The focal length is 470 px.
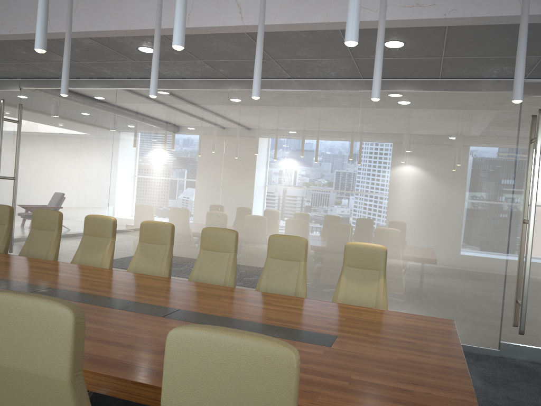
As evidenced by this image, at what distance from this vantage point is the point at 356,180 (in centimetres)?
650

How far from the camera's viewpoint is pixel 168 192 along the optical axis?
291 inches

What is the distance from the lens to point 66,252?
315 inches

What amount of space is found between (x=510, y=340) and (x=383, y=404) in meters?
4.57

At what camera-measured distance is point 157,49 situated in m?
4.25

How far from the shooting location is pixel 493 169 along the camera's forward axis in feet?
19.6

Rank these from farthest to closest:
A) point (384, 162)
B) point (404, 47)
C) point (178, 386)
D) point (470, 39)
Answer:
1. point (384, 162)
2. point (404, 47)
3. point (470, 39)
4. point (178, 386)

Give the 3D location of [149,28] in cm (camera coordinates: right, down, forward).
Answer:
(-130, -187, 503)

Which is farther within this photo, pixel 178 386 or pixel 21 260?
pixel 21 260

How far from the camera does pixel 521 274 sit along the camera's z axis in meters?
5.89

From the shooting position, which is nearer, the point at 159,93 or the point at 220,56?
the point at 220,56

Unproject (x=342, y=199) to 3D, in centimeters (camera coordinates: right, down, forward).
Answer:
(101, -6, 656)

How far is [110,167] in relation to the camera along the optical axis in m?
7.74

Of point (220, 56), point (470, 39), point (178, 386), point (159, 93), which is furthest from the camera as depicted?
point (159, 93)

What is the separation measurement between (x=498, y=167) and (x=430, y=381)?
4.23 meters

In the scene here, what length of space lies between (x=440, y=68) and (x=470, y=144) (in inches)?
42.3

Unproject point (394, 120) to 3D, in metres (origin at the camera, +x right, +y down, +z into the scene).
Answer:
(1.68, -1.11, 6.34)

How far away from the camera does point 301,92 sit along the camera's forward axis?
22.1 feet

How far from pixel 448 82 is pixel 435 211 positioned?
1.69 meters

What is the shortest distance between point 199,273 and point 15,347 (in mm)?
3540

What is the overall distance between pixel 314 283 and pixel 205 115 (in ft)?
9.90

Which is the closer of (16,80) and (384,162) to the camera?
(384,162)

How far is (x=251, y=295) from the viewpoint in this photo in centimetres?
426
